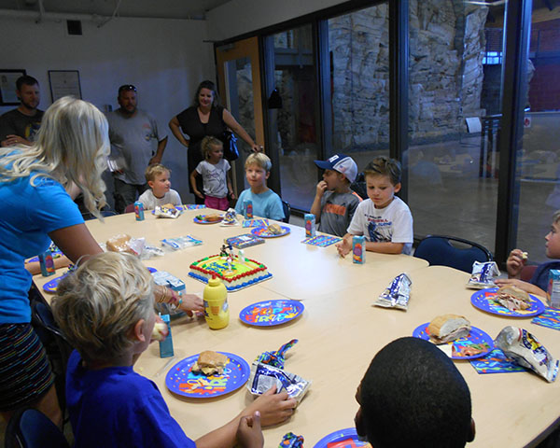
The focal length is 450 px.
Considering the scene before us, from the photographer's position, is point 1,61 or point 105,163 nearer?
point 105,163

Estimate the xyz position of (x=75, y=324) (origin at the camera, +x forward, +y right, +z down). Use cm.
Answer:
(100, -46, 22)

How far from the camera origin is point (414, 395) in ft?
2.27

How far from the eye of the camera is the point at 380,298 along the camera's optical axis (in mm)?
1774

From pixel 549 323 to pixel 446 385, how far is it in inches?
42.9

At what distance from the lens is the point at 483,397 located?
1188 mm

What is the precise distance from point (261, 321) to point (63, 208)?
0.79 meters

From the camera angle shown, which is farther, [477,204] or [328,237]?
[477,204]

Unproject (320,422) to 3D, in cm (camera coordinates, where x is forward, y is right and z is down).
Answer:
(113, 10, 50)

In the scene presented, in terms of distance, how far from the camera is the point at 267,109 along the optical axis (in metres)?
6.04

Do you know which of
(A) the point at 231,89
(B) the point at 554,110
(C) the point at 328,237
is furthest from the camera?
(A) the point at 231,89

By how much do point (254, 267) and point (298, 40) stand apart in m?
4.14

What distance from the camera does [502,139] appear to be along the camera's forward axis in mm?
3525

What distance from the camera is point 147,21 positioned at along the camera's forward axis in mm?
6367

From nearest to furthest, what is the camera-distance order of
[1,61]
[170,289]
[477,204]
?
[170,289] < [477,204] < [1,61]

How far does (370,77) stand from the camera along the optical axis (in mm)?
4906

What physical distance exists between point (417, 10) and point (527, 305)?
3449 mm

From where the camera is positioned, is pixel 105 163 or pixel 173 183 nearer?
pixel 105 163

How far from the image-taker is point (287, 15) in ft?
17.3

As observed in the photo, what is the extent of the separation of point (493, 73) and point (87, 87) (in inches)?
198

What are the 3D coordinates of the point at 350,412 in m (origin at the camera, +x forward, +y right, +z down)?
(1.16, 0.18, 0.49)

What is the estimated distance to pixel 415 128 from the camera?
180 inches

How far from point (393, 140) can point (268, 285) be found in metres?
2.82
